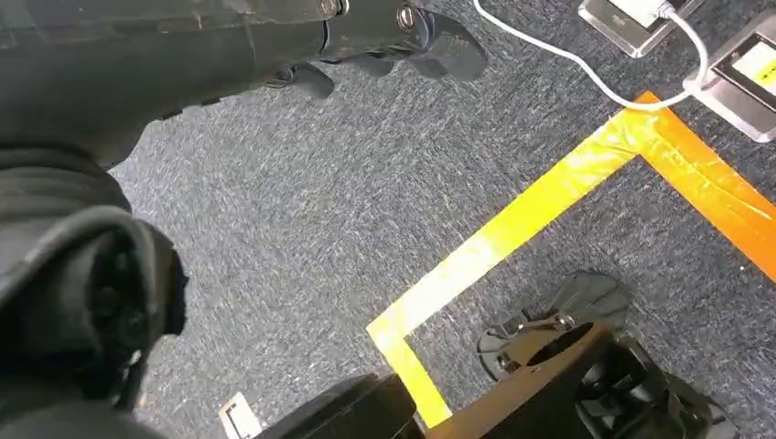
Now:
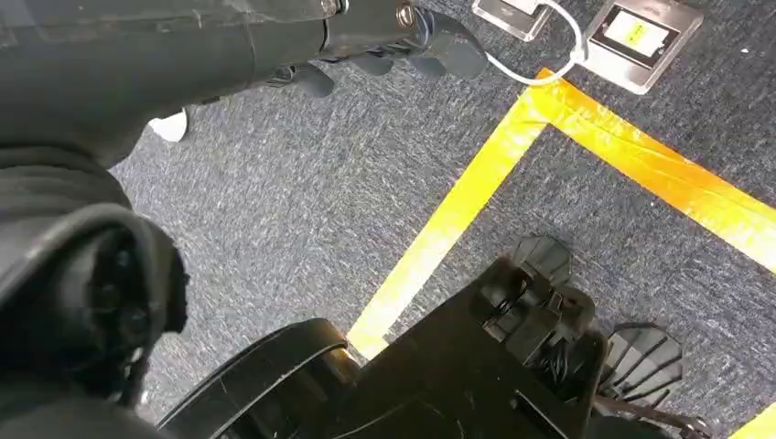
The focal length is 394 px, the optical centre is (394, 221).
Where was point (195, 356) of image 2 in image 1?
[211, 310]
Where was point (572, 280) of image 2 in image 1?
[625, 328]
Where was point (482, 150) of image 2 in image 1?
[555, 168]
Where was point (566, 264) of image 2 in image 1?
[624, 311]
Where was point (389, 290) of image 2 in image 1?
[420, 291]
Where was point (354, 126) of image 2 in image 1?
[419, 114]
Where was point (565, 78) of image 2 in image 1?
[672, 107]
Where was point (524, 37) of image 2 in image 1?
[632, 53]
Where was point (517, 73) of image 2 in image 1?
[614, 92]
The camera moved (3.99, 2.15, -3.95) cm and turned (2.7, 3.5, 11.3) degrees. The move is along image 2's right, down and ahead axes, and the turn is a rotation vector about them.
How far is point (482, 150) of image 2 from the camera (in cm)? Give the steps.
Match in image 1: (555, 168)
Lens distortion: small
With the camera's turn undone = (555, 168) rotated by (-2.7, -3.5, -11.3) degrees = (516, 160)
Disparity in x = 516 - 482 = 34 px
Pixels from centre = 516 - 394 = 122 px
Depth = (focal length * move right - pixels from centre * move ahead) / disparity = (394 * 3.99 - 122 * (-3.95)) / 34 = (1572.06 - (-481.9)) / 34 = 2053.96 / 34 = 60.4 cm
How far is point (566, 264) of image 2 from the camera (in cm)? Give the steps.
Match in image 1: (624, 311)
Lens distortion: small
With the camera's turn undone = (624, 311) rotated by (-2.7, -3.5, -11.3) degrees = (609, 284)
Disparity in x = 609 - 566 = 43 px
Pixels from centre = 609 - 394 = 215 px
Depth = (focal length * move right - pixels from centre * move ahead) / disparity = (394 * 3.99 - 215 * (-3.95)) / 43 = (1572.06 - (-849.25)) / 43 = 2421.31 / 43 = 56.3 cm
